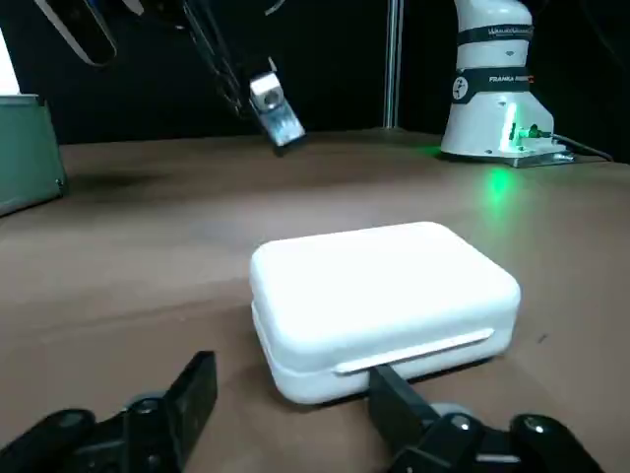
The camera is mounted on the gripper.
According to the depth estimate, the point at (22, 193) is 41cm from the camera.
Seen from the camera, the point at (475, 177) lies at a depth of 54cm.
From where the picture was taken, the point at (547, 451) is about 9cm away.
